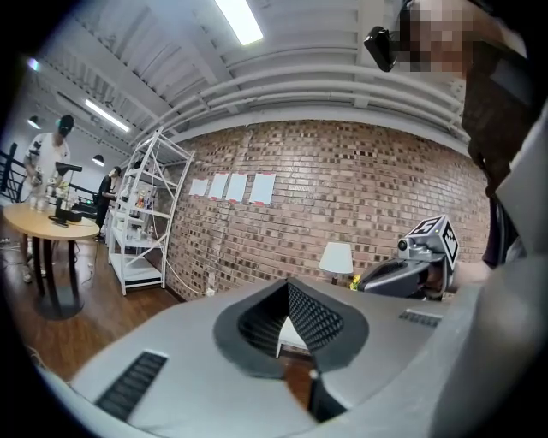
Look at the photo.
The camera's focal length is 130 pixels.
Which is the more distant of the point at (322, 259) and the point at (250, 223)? The point at (250, 223) is further.
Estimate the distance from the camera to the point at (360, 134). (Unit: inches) That's 41.7 inches.
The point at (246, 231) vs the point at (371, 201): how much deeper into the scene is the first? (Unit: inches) 7.8 inches more distance.
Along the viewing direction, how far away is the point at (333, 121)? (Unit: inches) That's 45.5 inches.
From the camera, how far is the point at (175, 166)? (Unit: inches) Somewhere near 65.9 inches.
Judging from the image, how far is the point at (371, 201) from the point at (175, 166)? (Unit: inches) Around 104.7 inches, point to point.
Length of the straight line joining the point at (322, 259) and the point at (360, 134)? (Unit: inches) My estimate is 48.4 inches.
